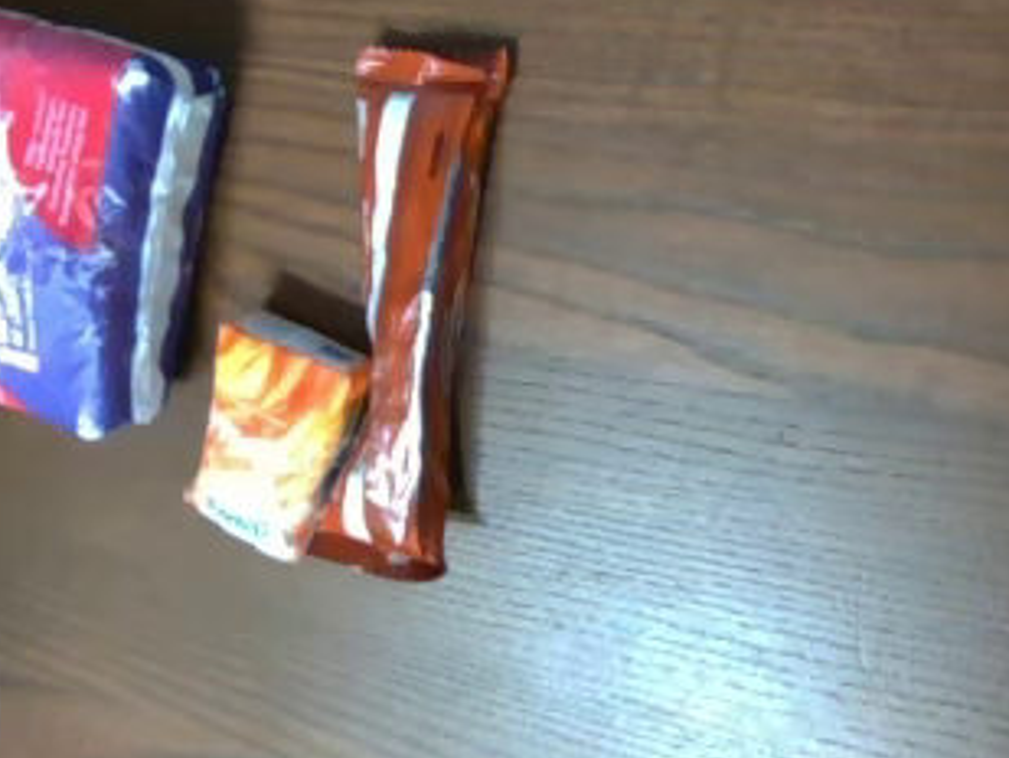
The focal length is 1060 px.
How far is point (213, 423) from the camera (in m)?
0.364
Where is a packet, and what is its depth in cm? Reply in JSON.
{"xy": [426, 96], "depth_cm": 33.4}
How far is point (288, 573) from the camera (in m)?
0.405
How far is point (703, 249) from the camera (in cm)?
32.5
